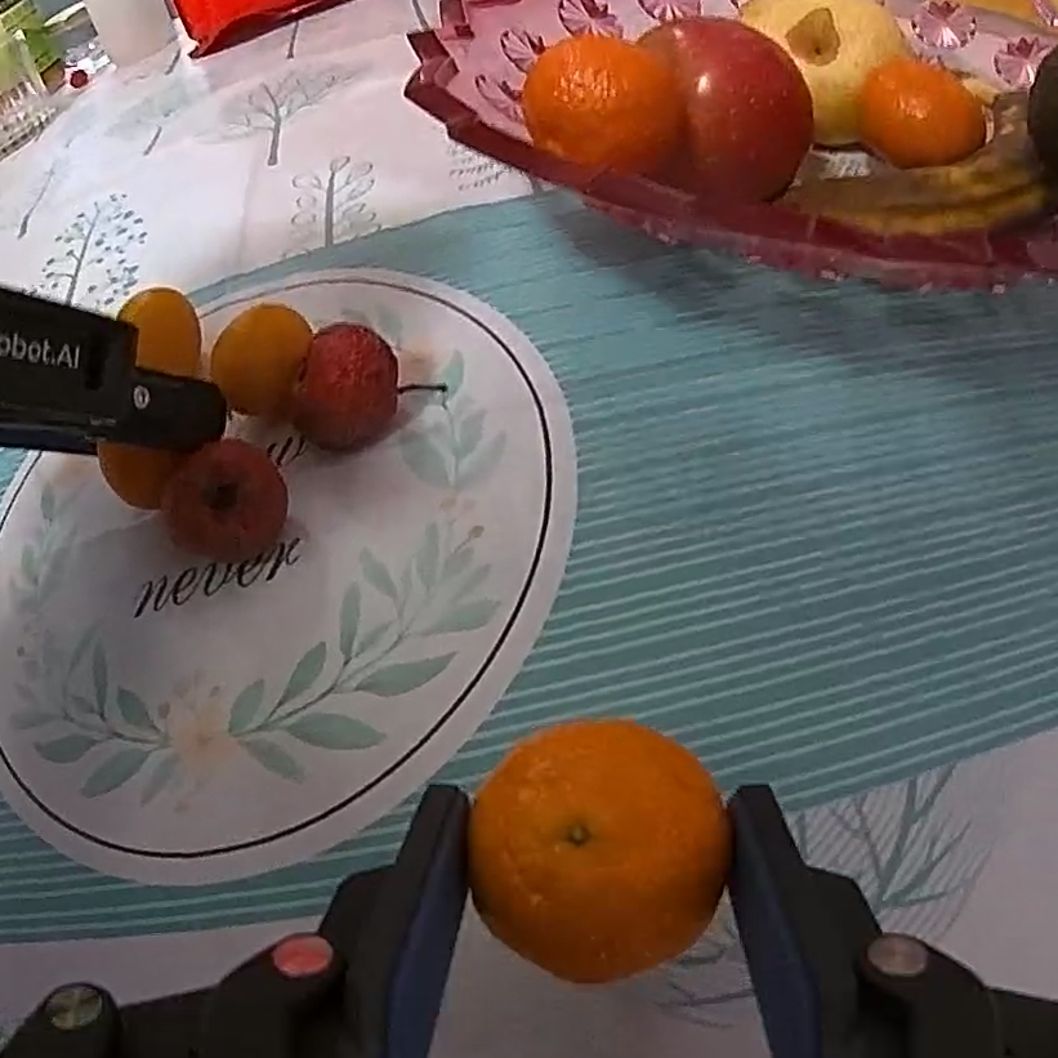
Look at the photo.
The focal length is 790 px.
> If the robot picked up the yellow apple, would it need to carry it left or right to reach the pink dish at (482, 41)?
left
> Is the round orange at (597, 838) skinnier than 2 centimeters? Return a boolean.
false
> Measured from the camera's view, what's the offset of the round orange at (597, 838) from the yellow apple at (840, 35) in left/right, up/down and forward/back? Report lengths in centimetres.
8.7 centimeters to the left, 23.2 centimeters down and 11.5 centimeters back
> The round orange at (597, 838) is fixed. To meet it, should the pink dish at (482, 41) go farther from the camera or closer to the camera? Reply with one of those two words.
closer
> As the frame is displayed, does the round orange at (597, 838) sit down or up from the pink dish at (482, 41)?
down
